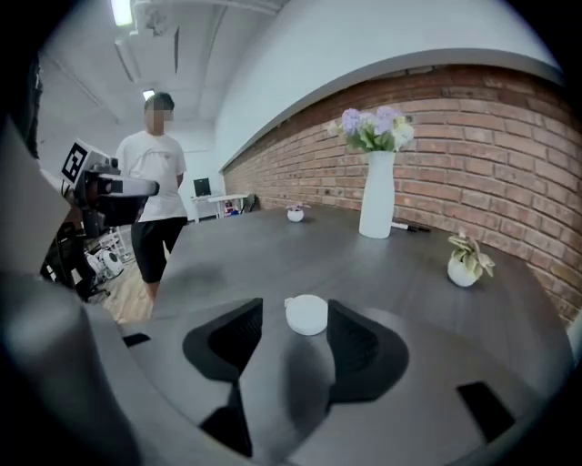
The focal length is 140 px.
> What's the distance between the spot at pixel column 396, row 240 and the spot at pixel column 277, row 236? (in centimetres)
roughly 34.2cm
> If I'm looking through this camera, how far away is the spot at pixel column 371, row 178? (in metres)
Maybe 0.332m.
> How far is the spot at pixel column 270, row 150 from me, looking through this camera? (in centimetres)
Roughly 123.8cm from the viewpoint.
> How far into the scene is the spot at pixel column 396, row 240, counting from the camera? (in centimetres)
It's roughly 33.2cm from the lens.
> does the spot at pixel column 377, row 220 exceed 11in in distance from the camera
Yep
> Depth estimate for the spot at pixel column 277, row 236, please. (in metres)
It's about 0.403m away.
